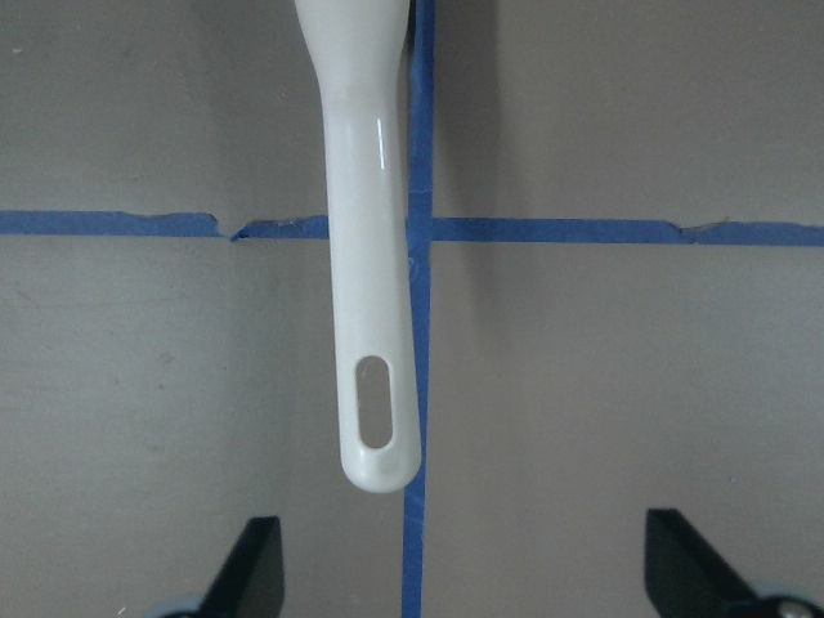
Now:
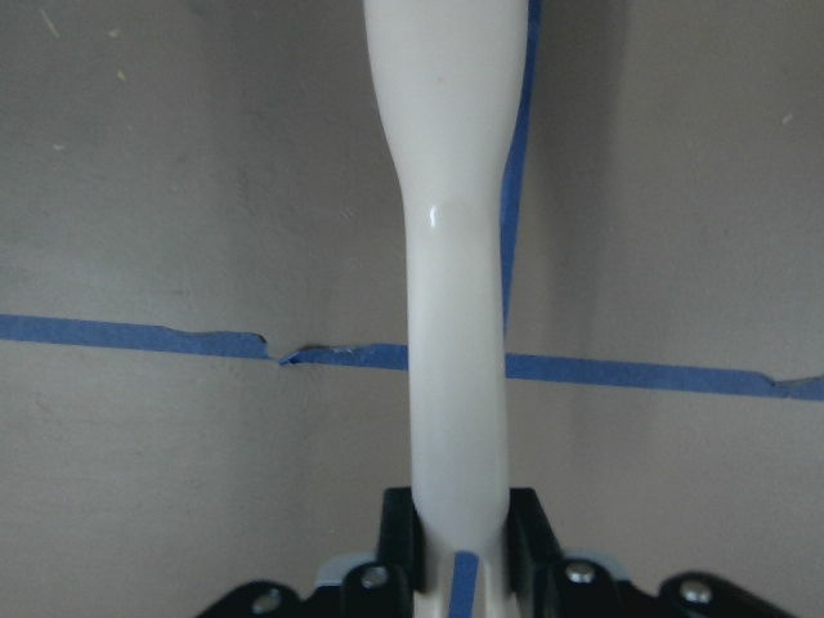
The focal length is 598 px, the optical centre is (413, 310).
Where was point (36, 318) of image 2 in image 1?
[9, 212]
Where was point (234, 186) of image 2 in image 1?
[176, 74]
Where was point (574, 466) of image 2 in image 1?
[505, 321]
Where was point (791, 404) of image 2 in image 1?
[696, 250]
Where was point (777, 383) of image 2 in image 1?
[683, 229]
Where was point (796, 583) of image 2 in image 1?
[718, 423]
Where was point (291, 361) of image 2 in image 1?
[241, 236]
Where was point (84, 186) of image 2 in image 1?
[42, 84]
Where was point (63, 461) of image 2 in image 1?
[44, 345]
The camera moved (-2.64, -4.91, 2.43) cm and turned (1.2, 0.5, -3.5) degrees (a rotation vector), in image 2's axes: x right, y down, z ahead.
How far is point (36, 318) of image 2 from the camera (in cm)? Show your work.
Match in image 1: (9, 212)
Lens distortion: small
Corrected for the turn = (9, 212) rotated by (-1.2, -0.5, 3.5) degrees = (9, 200)
Parallax in y = 200 - 318 = -118 px
Pixels from centre = 200 - 310 = -110 px
Depth = (focal length * move down - pixels from centre * move ahead) / parallax = (598 * (-4.91) - (-110) * 2.43) / (-118) = (-2936.18 - (-267.3)) / (-118) = -2668.88 / (-118) = 22.6 cm
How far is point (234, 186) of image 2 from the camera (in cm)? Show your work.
Match in image 1: (176, 74)
Lens distortion: small
Corrected for the turn = (176, 74) rotated by (-1.2, -0.5, 3.5) degrees = (186, 74)
Parallax in y = 74 - 186 = -112 px
Pixels from centre = 74 - 310 = -236 px
Depth = (focal length * move down - pixels from centre * move ahead) / parallax = (598 * (-4.91) - (-236) * 2.43) / (-112) = (-2936.18 - (-573.48)) / (-112) = -2362.7 / (-112) = 21.1 cm
